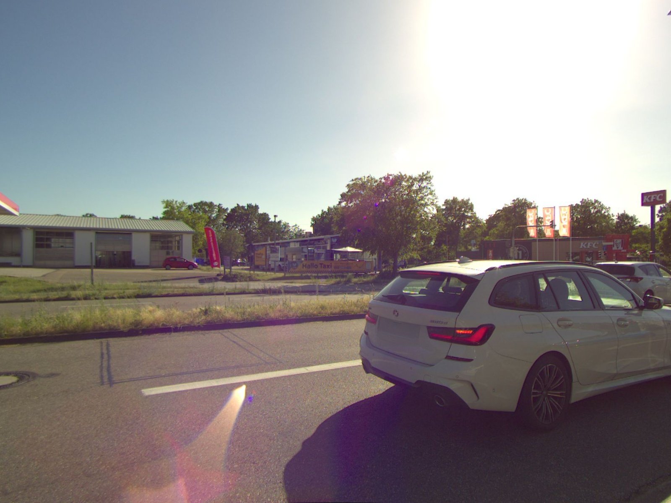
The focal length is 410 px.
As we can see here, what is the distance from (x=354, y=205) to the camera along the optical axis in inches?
1318

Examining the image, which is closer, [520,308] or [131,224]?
[520,308]

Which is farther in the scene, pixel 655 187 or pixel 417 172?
pixel 655 187

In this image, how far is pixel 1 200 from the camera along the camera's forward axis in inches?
1305

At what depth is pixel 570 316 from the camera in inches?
152

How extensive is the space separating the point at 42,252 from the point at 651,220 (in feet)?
276

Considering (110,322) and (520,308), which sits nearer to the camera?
(520,308)

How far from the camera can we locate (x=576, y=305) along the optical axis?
4003 mm

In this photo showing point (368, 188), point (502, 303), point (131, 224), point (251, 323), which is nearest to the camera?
point (502, 303)

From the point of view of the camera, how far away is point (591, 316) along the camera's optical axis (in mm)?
4044

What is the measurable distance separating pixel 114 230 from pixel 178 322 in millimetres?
49538

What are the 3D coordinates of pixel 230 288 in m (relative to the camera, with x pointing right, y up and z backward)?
(-5.45, -1.83, -21.49)

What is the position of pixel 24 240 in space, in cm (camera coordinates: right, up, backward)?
(-3471, 121, -4635)

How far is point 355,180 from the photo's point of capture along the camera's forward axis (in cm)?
3154

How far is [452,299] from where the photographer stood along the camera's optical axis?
11.7ft

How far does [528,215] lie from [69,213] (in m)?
62.8

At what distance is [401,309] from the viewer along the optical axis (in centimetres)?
371

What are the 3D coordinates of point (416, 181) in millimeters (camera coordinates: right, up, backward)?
(6570, 5441, -33298)

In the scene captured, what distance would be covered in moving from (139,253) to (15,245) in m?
12.4

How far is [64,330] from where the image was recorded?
710 centimetres

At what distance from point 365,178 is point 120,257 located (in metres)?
34.7

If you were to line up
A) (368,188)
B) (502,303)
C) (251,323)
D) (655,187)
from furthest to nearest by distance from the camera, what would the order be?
1. (655,187)
2. (368,188)
3. (251,323)
4. (502,303)

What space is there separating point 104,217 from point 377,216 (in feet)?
140
